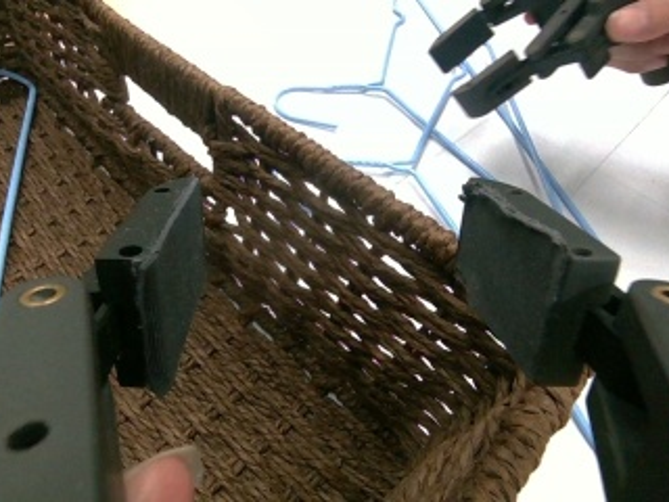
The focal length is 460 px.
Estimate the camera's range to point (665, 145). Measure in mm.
About 410 millimeters.
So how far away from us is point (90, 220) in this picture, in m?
About 0.255 meters.
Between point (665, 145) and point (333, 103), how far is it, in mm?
About 291 millimeters.
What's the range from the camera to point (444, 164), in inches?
About 13.7 inches.
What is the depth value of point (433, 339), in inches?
About 5.9 inches.
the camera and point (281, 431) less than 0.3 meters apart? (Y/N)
Y.
